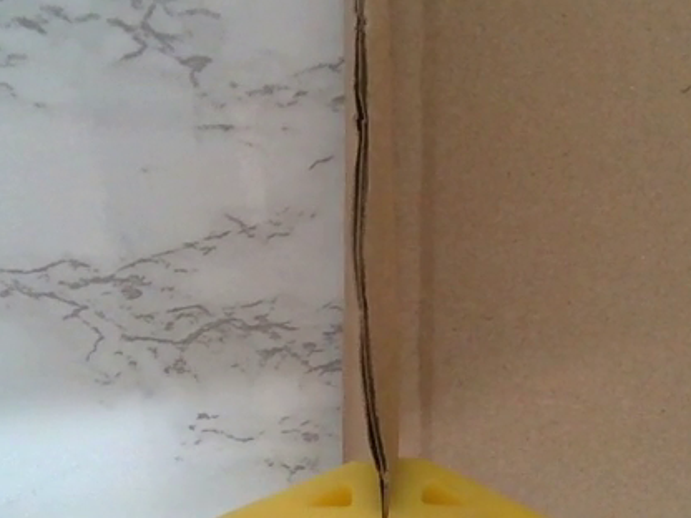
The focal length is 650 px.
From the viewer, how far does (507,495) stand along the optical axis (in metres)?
0.13

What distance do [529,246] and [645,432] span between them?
0.05 m

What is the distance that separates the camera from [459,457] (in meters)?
0.13

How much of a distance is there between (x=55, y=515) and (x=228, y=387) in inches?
1.67

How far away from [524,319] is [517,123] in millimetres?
39

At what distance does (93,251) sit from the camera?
0.13 metres

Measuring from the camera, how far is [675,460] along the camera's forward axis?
0.437ft

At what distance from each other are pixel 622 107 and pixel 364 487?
0.09m

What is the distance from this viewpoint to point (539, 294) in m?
0.13

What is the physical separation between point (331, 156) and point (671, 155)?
69 millimetres

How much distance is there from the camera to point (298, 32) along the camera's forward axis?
0.13m

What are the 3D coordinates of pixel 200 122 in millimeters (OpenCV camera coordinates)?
(-28, -27, 130)

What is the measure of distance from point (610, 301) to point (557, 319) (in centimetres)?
1.2

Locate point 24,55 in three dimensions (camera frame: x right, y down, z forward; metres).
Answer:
(-0.061, -0.039, 0.128)

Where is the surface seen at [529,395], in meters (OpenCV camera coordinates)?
(0.038, 0.028, 0.131)

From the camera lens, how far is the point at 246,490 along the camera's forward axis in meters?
0.13

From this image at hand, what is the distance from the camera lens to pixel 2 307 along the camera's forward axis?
5.05 inches

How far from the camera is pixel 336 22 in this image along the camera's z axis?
13.1cm
